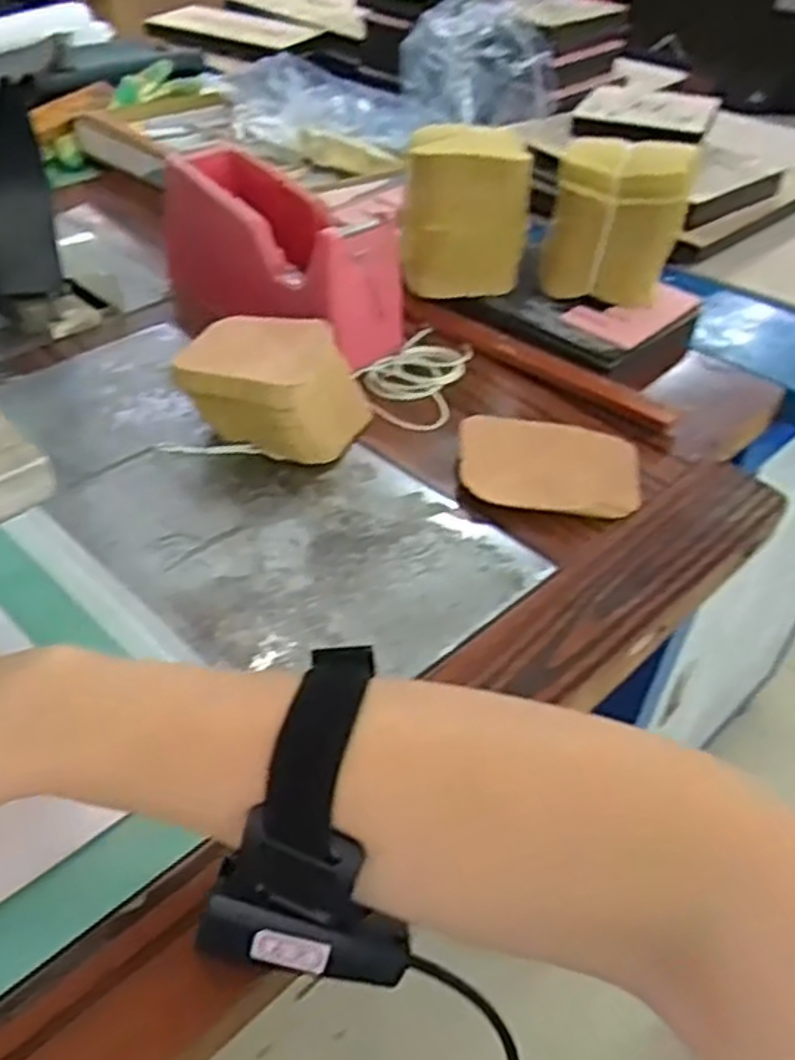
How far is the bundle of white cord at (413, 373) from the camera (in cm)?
59.2
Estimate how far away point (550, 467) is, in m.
0.508
